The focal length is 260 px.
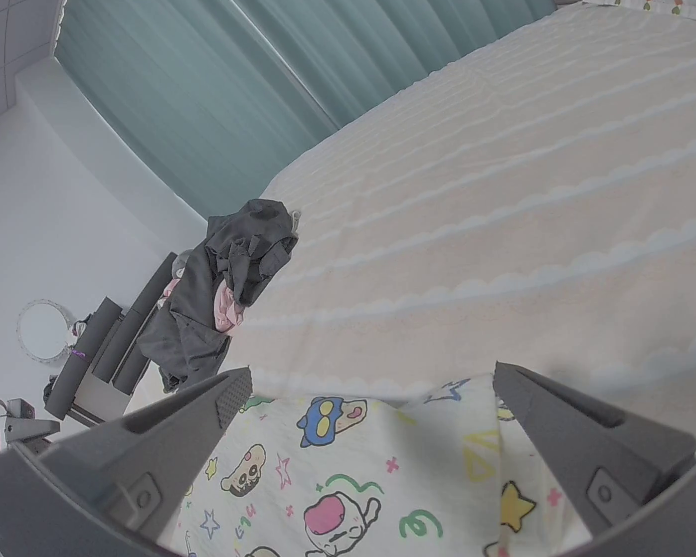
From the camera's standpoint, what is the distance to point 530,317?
0.470 feet

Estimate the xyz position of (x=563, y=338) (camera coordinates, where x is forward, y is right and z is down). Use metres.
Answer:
(0.122, 0.125, 0.039)

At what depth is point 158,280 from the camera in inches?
74.25

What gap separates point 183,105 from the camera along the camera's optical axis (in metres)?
1.353

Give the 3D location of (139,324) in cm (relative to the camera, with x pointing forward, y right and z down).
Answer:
(166.9, -157.8, 39.2)

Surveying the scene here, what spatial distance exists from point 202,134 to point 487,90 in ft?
6.093

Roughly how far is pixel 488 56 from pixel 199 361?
993mm

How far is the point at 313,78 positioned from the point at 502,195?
1355 millimetres

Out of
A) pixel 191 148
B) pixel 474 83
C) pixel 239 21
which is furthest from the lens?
pixel 191 148

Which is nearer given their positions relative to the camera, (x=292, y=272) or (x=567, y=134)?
(x=567, y=134)

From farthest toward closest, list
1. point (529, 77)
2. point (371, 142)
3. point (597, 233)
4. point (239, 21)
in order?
point (239, 21) > point (371, 142) > point (529, 77) > point (597, 233)

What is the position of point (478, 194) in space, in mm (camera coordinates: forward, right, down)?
(239, 136, -86)

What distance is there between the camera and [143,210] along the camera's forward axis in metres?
1.844

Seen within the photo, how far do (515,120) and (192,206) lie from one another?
2.561 meters

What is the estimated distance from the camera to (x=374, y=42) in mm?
899

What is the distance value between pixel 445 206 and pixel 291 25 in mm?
1369

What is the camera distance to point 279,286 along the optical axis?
42.1 cm

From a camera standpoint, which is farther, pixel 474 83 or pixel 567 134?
pixel 474 83

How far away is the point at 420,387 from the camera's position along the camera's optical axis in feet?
0.559

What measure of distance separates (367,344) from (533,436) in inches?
6.56

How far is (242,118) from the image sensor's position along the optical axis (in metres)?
1.373

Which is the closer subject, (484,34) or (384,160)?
(384,160)

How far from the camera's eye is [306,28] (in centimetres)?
90.0
